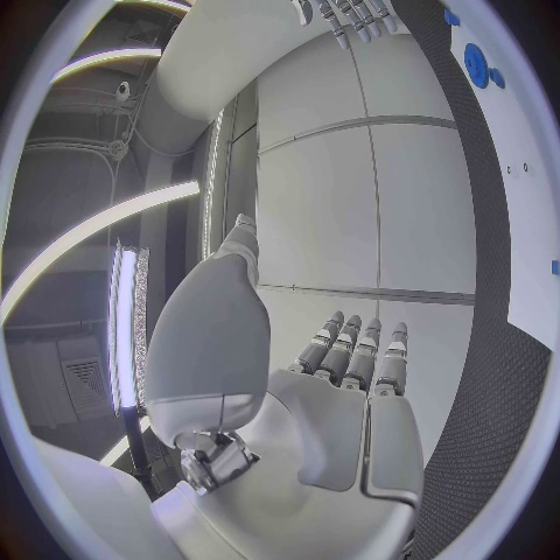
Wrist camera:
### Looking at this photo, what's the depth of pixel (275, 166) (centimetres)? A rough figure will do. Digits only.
104

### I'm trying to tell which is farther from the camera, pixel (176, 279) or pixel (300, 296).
pixel (176, 279)

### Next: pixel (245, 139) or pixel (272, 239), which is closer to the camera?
pixel (272, 239)

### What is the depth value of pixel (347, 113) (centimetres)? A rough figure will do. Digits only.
72

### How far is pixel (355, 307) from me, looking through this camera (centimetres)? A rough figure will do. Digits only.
80

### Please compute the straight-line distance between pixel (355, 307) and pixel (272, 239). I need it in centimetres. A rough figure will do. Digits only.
65

